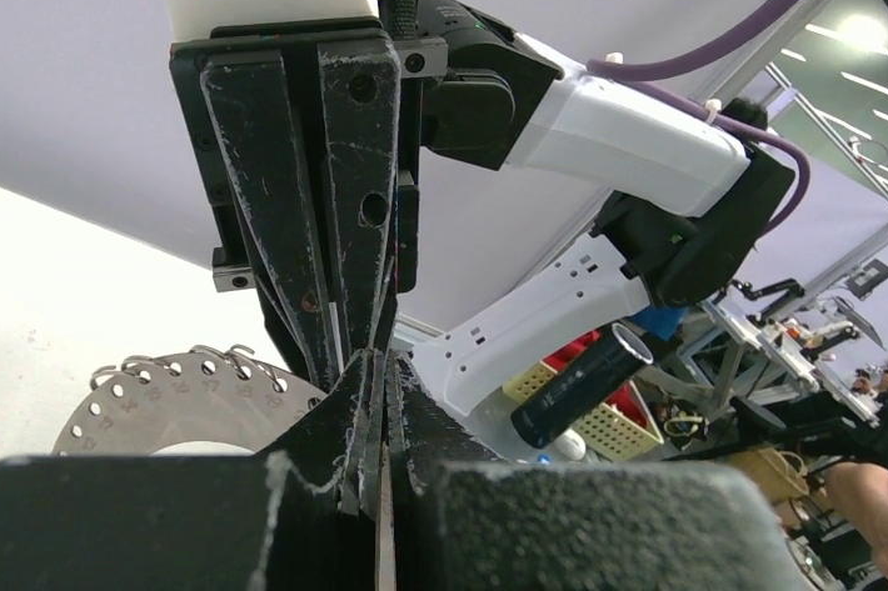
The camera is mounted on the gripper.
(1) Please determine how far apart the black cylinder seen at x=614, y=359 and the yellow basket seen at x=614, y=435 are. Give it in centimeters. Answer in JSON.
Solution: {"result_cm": 21.7}
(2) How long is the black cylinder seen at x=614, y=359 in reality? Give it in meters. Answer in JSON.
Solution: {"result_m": 0.208}
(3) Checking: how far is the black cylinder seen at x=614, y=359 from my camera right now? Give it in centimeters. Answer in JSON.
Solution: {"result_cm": 70.4}
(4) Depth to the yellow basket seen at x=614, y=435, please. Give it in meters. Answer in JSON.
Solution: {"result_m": 0.857}
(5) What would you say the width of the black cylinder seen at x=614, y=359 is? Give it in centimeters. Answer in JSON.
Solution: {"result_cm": 6.5}
